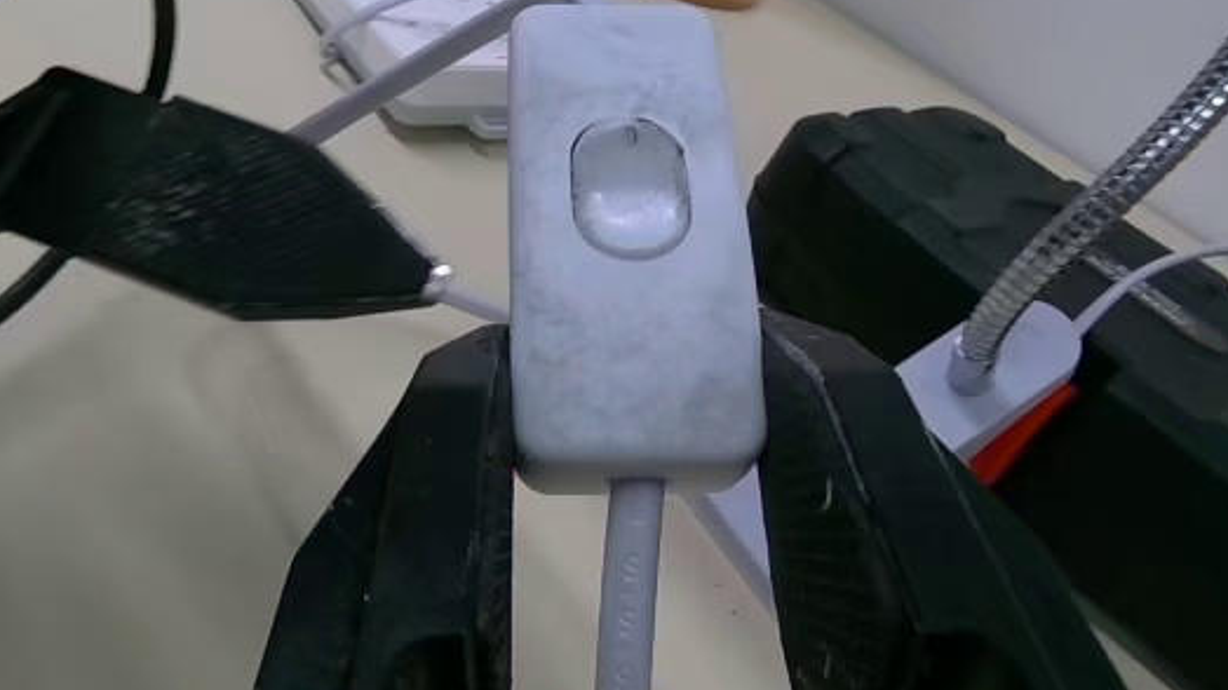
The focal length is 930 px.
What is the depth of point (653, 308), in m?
0.089
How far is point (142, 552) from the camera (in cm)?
20.2
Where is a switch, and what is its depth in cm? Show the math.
Pixel: (630, 228)
Opposite edges: (571, 190), (689, 190)
Size in the image = 689 − 571 = 118 px
True size ≈ 1.2 cm
Depth = focal length × true size / size in the image = 930 × 1.2 / 118 = 9.5 cm
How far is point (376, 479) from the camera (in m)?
0.072
